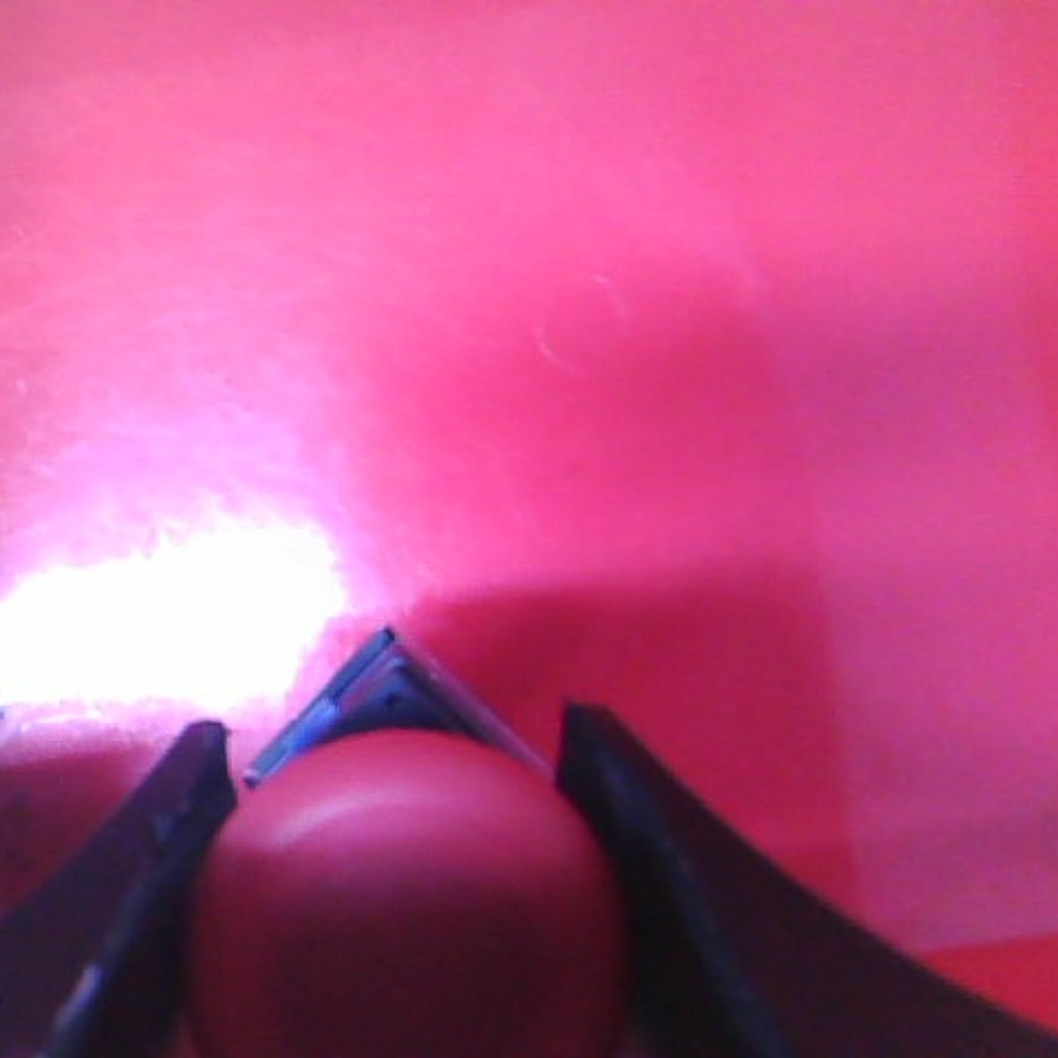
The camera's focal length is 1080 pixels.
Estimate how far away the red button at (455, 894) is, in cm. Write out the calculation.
Actual size ≈ 3.4 cm
Endpoints: (197, 894), (613, 894)
Apparent size = 613 - 197 = 416 px
Distance from the camera = focal length × actual size / apparent size = 1080 × 3.4 / 416 = 8.8 cm
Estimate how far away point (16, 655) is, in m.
0.186
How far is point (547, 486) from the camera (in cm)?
18.5
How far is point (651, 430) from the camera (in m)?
0.185
